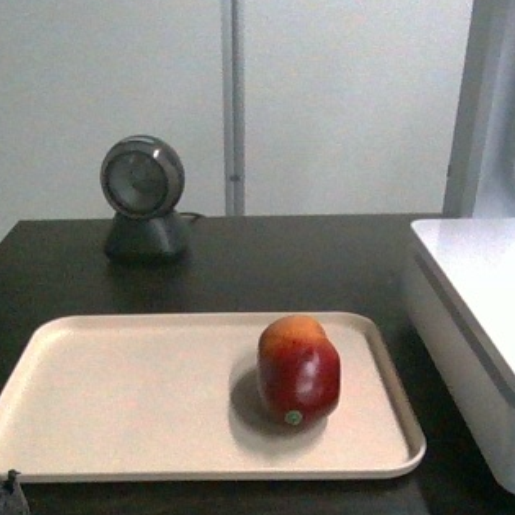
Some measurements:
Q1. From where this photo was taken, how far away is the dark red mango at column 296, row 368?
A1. 17.3 inches

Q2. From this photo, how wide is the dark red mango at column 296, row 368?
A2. 2.2 inches

